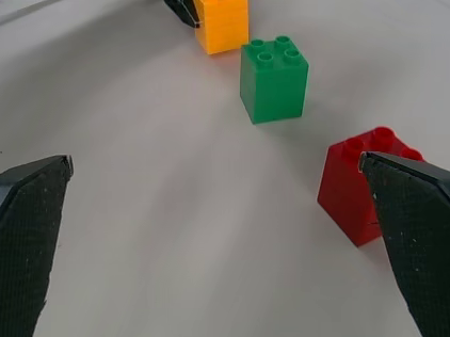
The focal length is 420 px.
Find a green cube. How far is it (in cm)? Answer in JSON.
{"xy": [274, 69], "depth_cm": 23.2}
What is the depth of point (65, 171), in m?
0.100
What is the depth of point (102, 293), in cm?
17.6
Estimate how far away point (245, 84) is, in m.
0.258
